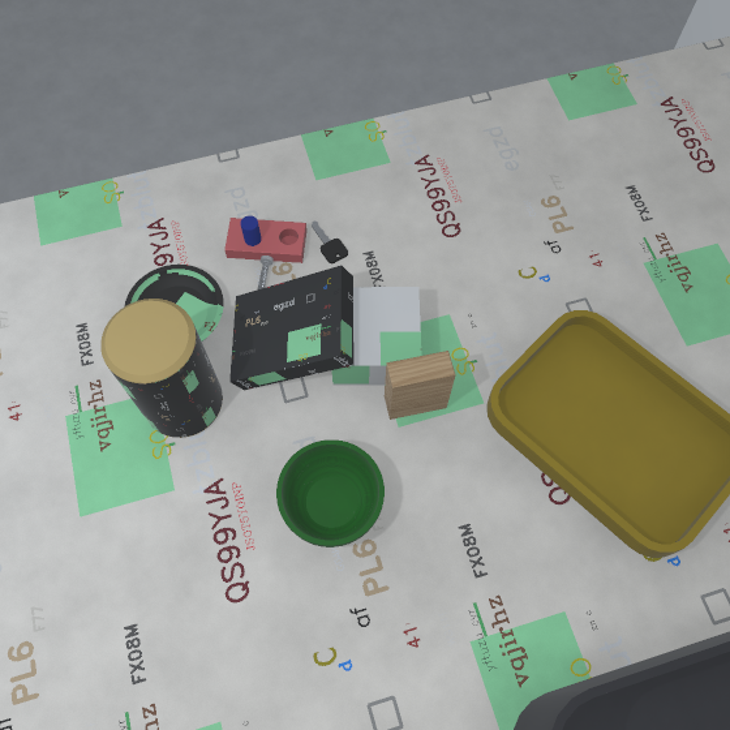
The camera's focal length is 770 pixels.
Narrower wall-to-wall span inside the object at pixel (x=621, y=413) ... 12.3 cm
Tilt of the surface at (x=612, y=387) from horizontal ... 0°
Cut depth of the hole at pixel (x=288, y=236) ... 1.1 cm
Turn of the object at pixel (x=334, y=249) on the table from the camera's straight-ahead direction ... 32°
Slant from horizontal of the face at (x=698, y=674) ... 0°
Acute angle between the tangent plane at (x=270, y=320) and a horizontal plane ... 28°
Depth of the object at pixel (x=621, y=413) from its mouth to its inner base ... 1.5 cm
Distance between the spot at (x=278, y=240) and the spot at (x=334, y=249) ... 5.2 cm
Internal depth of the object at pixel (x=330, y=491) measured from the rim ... 3.2 cm
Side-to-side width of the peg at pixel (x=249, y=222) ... 1.5 cm
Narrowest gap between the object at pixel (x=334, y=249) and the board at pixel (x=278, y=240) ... 0.5 cm
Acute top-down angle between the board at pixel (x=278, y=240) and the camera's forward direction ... 86°
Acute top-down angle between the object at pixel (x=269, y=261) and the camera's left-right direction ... 83°
